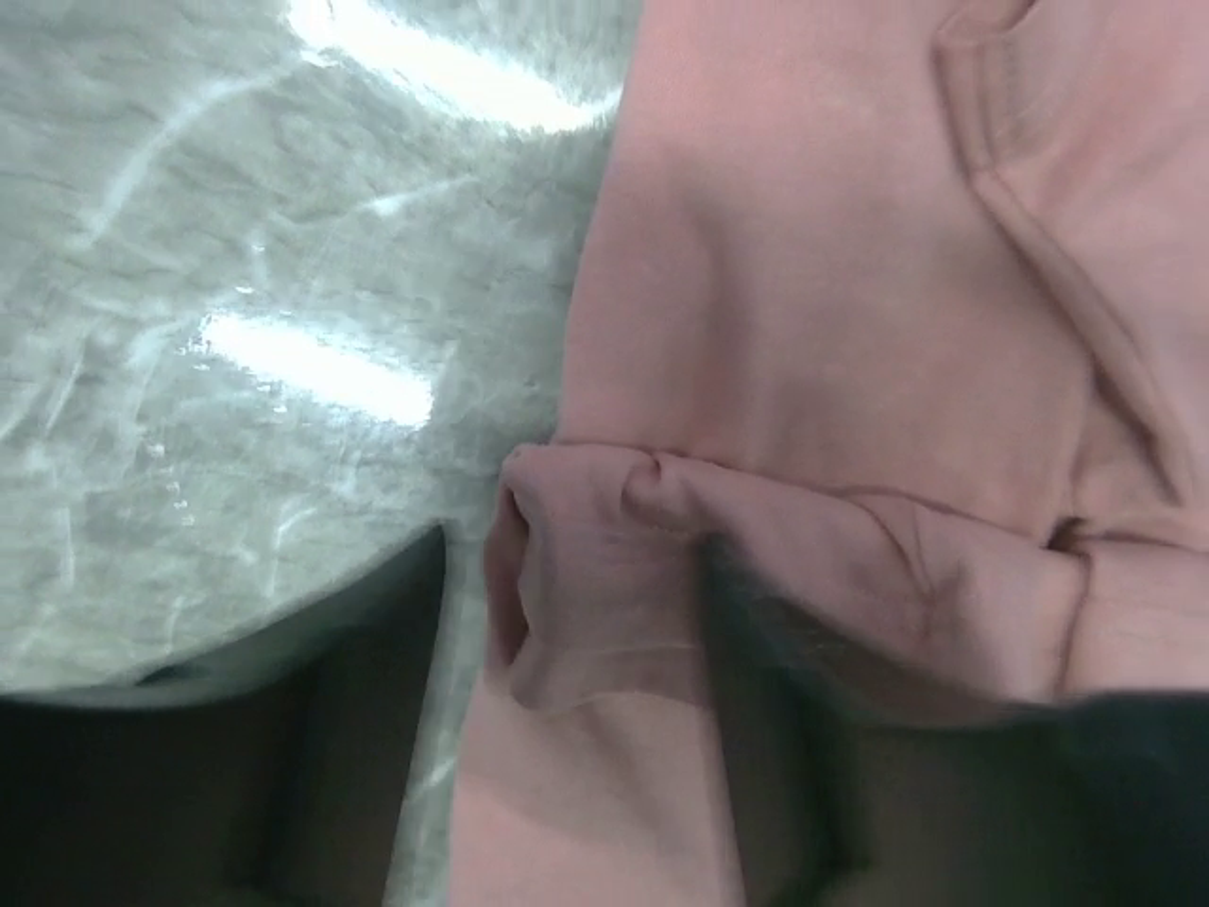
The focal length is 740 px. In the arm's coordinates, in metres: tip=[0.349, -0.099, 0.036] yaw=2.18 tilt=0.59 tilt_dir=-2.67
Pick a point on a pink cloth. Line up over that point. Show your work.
Pink cloth: at (888, 331)
Spot straight below the gripper: (572, 546)
Offset right in the picture ≈ 0.063 m
Offset up in the picture ≈ 0.041 m
Picture right, in the arm's axes = (cos(yaw), sin(yaw)) = (cos(2.18), sin(2.18)) = (-0.572, 0.820)
Picture up, in the arm's axes = (-sin(yaw), cos(yaw)) = (-0.820, -0.572)
Move = offset right · picture right + offset up · picture up = 0.063 · (-0.572, 0.820) + 0.041 · (-0.820, -0.572) = (-0.070, 0.028) m
Target = tip + move = (0.349, -0.099) + (-0.070, 0.028) = (0.279, -0.071) m
Length of the move = √((-0.070)² + 0.028²) = 0.075 m
Lined up already (within 0.02 m)? 0.075 ≥ 0.02, so no
